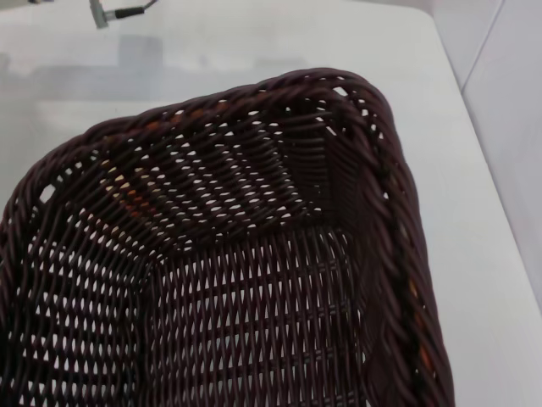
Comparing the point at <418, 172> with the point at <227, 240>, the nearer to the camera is the point at <227, 240>.
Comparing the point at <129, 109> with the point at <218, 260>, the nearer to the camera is the point at <218, 260>.
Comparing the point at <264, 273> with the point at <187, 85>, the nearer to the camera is the point at <264, 273>.
